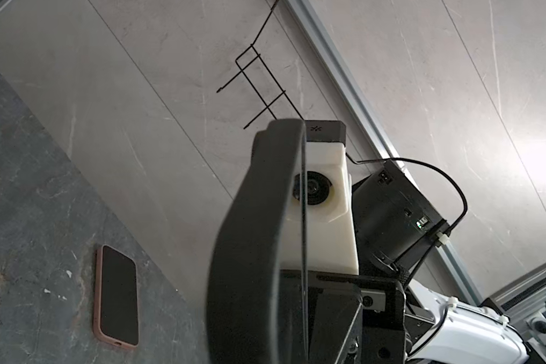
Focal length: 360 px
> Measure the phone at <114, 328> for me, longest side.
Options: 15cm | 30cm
15cm
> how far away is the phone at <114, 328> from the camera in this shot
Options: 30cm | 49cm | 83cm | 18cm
49cm
